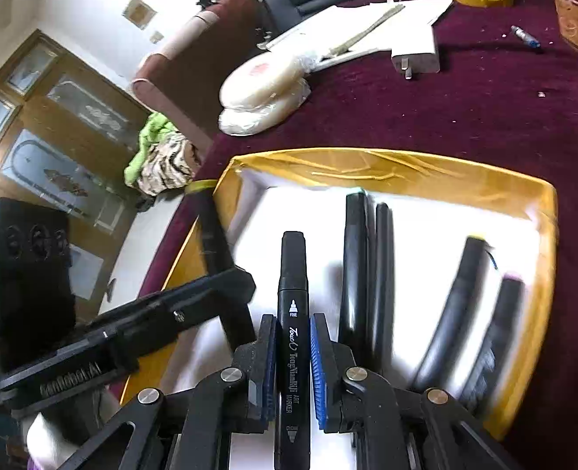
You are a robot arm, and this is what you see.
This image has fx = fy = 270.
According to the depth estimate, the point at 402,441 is 45 mm from the camera.
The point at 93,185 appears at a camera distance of 2266 mm.
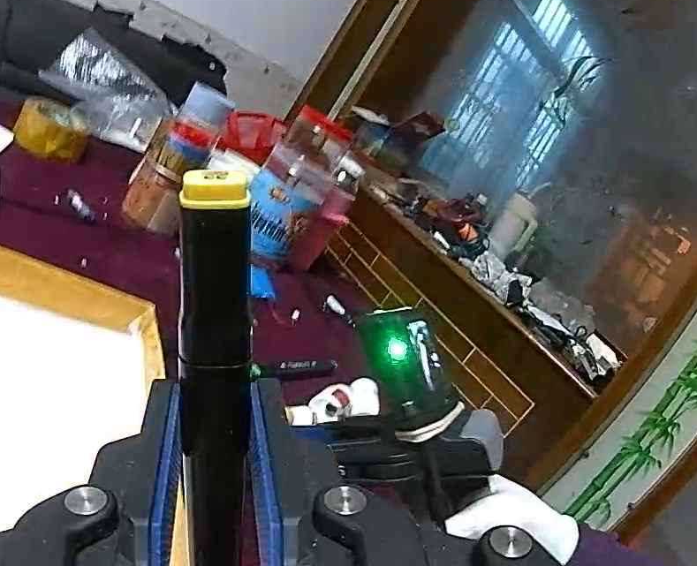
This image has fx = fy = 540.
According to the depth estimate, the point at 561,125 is 1455 mm from the camera.
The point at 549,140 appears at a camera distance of 1473 mm.
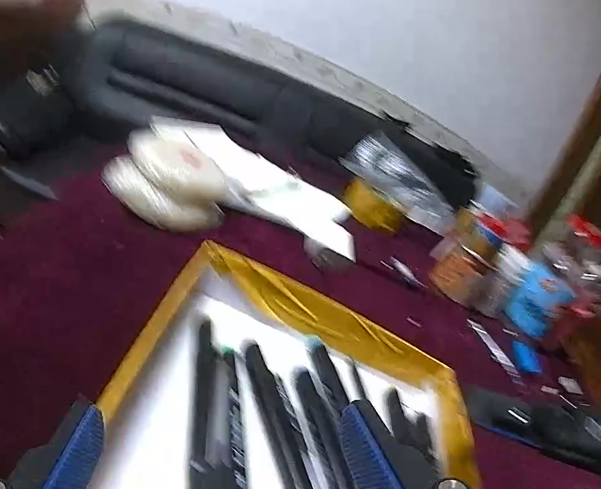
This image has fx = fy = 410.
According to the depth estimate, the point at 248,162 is 622 mm from the camera.
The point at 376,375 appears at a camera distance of 329 mm.
